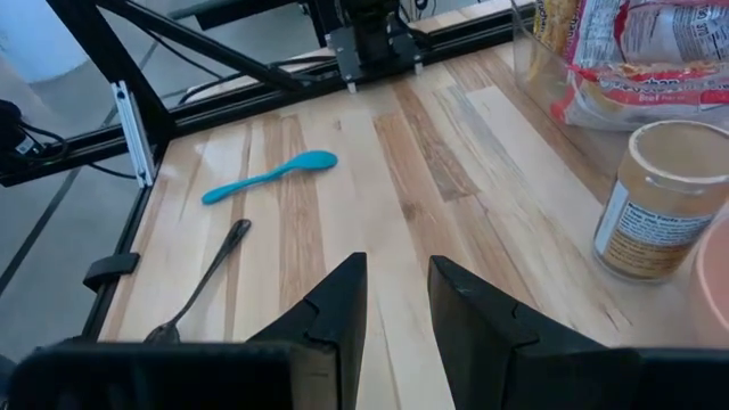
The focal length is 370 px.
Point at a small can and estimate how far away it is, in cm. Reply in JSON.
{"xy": [666, 201], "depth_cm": 21.7}
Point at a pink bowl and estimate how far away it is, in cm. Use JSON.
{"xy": [710, 277], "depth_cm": 21.2}
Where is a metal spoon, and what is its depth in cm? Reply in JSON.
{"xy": [165, 334], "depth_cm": 32.5}
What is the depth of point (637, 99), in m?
0.312
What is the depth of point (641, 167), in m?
0.220
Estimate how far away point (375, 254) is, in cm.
35.5
